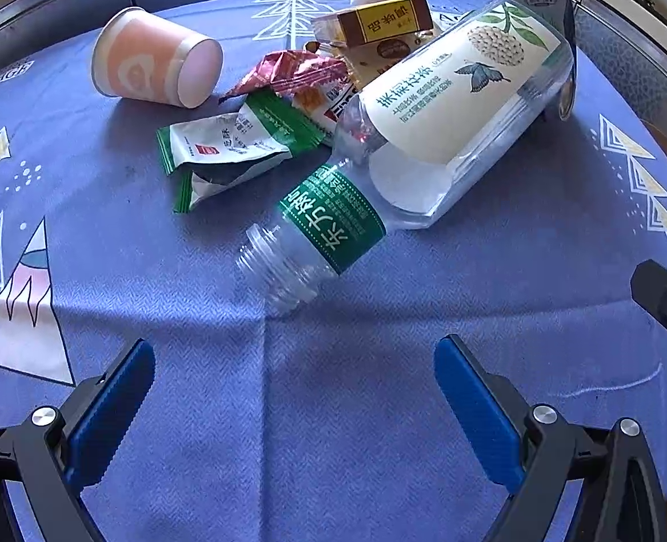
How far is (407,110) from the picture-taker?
122 millimetres

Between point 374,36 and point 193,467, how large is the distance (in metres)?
0.237

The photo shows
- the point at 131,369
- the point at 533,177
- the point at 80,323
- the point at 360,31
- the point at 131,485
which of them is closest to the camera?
the point at 131,369

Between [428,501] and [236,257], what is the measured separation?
0.470 ft

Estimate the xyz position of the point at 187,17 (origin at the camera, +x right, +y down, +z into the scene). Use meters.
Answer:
(-0.154, -0.278, 0.288)

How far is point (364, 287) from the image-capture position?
0.161 metres

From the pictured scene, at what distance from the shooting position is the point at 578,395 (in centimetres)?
14.0

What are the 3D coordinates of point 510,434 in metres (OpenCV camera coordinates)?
(0.042, 0.039, 0.069)

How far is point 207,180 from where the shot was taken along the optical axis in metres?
0.159

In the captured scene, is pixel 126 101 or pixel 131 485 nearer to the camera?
pixel 131 485

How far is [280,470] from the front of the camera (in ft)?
0.416

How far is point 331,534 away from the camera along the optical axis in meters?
0.115

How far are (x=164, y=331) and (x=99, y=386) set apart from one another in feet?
0.237

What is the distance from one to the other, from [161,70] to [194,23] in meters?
0.171

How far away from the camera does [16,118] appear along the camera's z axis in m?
0.212

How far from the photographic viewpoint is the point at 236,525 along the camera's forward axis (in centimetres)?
11.4

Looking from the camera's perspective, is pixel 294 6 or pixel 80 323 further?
pixel 294 6

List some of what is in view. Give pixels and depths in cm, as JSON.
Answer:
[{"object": "pink paper cup", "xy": [153, 58], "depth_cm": 17.0}, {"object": "blue tablecloth", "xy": [187, 329], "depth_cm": 14.7}, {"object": "green label", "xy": [319, 231], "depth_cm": 12.9}, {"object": "white label", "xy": [456, 99], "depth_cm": 12.1}, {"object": "yellow box", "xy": [384, 22], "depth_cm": 16.4}]
